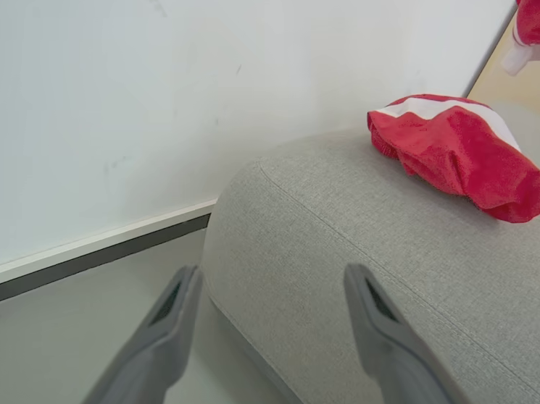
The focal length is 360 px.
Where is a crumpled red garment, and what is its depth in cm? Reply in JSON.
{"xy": [461, 158], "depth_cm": 37.3}
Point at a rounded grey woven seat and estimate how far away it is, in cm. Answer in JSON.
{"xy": [453, 318], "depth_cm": 32.6}
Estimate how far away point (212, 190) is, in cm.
78.8
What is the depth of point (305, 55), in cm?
71.8
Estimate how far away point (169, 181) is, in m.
0.681
